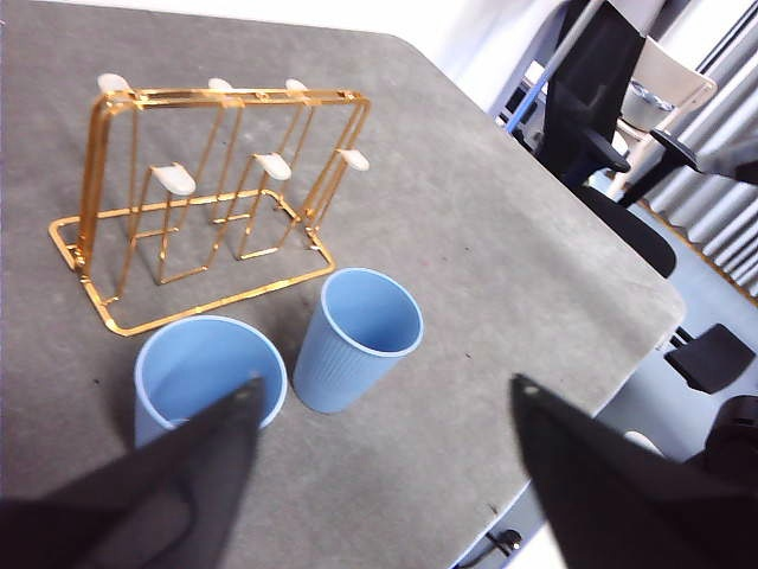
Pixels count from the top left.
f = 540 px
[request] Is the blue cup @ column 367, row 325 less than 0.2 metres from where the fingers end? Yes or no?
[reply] no
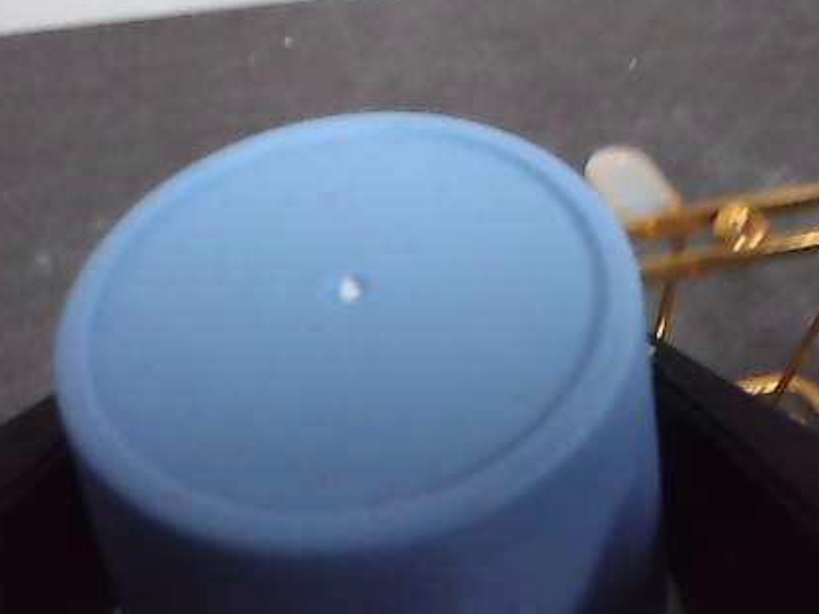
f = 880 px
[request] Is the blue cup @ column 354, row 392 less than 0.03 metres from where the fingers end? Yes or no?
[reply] no
